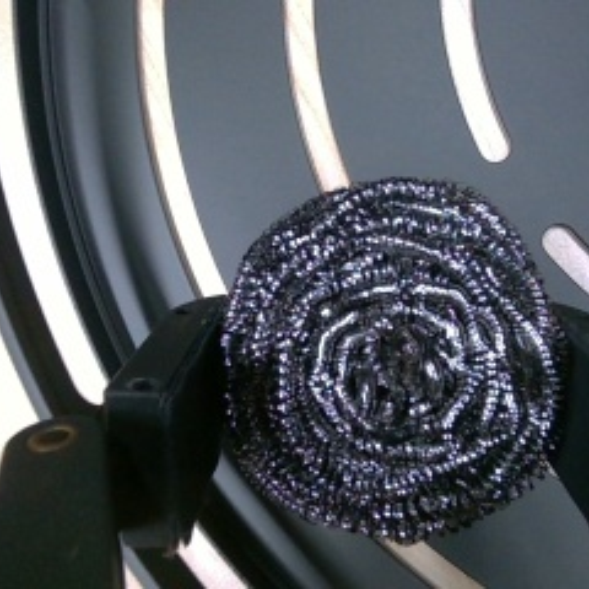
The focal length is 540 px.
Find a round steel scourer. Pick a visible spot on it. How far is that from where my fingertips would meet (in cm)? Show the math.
Where the fingertips would meet: at (365, 325), depth ≈ 11.2 cm
Round steel scourer: at (393, 339), depth ≈ 6.9 cm
Ahead = object depth − fingertip depth = 6.9 − 11.2 = -4.3 cm
Right of the fingertips ≈ 0.0 cm
Down from the fingertips ≈ -0.1 cm
Distance = √(ahead² + right² + down²) = √((-4.3)² + 0.0² + (-0.1)²) = 4.3 cm
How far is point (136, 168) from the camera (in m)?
0.142
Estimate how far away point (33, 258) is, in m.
0.147
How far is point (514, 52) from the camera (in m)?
0.133
